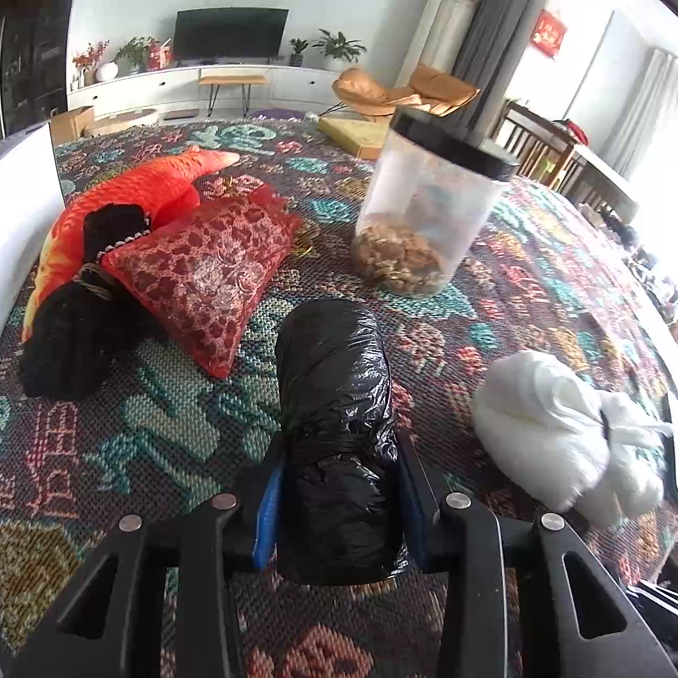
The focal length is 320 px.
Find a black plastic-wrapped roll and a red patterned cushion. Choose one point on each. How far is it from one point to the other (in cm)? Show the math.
Black plastic-wrapped roll: at (339, 502), depth ≈ 9.2 cm
Red patterned cushion: at (203, 271), depth ≈ 13.8 cm
Gap in the image plane ≈ 10.7 cm
Depth gap = 13.8 - 9.2 = 4.6 cm
Total distance = √(gap in the image plane² + depth gap²) = √(10.7² + 4.6²) = 11.6 cm
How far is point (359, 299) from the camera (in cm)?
21.3
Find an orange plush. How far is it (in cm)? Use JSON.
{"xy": [159, 184], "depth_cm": 17.1}
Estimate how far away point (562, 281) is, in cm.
32.2
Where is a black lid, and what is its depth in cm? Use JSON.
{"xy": [478, 154], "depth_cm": 13.5}
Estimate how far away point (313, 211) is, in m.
0.262
